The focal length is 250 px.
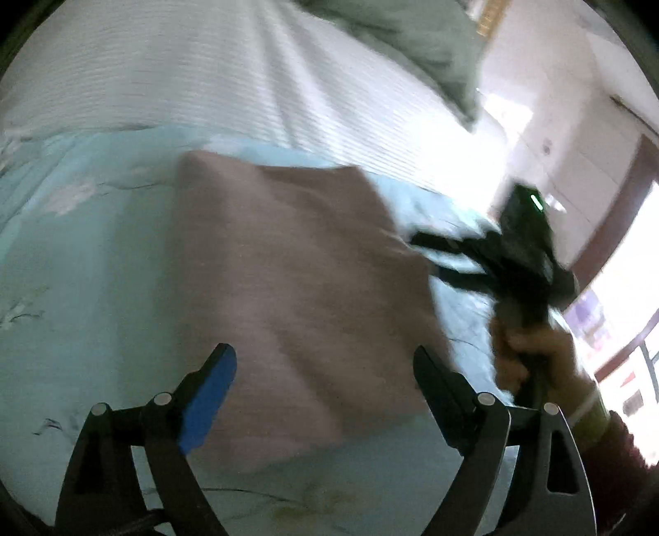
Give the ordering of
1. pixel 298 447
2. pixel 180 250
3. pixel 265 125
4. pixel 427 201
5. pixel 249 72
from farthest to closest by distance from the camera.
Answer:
1. pixel 427 201
2. pixel 265 125
3. pixel 249 72
4. pixel 180 250
5. pixel 298 447

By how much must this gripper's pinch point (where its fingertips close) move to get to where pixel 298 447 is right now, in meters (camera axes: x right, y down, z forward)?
(-0.018, 0.091, 0.021)

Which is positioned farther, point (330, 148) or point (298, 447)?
point (330, 148)

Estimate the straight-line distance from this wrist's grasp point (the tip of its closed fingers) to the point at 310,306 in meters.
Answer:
0.098

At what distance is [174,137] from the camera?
30.9 cm

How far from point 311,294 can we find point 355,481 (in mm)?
171

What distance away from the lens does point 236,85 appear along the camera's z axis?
0.302m

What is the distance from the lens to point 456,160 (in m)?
0.565

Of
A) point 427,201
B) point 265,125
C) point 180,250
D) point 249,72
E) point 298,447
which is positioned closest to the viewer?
point 298,447

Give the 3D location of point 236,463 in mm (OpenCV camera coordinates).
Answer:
(-60, 128, 128)

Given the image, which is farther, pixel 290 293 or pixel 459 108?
pixel 459 108

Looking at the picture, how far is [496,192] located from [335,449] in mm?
940

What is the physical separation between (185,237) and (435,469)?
12.94 inches

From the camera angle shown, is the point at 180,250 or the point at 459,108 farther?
the point at 459,108

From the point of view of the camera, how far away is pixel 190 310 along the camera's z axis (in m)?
0.185

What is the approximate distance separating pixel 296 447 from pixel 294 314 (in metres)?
0.110

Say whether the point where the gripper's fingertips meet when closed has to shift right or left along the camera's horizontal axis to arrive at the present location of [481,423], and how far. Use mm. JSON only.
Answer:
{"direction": "right", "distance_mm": 47}

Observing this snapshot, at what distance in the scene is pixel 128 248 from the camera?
197 mm

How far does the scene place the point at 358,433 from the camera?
17.6 centimetres

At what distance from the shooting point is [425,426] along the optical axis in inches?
7.74

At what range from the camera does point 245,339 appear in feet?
0.595

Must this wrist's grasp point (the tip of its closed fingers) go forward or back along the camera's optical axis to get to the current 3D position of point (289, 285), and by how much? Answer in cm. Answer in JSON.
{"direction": "forward", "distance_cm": 10.0}

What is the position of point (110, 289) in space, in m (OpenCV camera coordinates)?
(-0.190, 0.014, 0.165)

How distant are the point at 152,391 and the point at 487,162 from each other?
2.995 feet

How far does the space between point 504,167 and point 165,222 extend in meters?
0.986

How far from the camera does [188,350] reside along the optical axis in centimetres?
16.8

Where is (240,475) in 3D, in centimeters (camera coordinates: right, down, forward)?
(-5.7, 13.6, 12.4)
